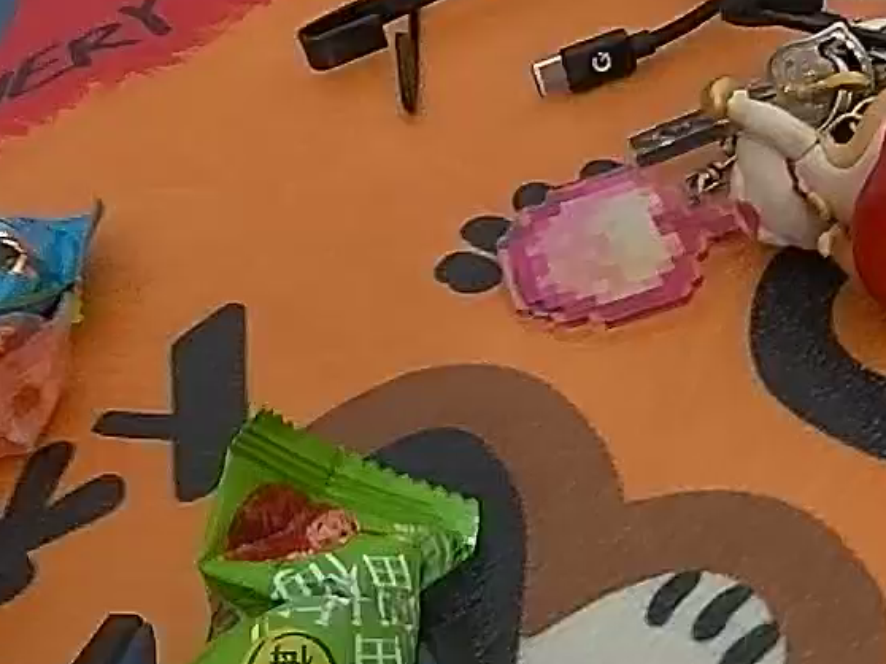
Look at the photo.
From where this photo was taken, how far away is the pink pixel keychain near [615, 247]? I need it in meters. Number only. 0.220
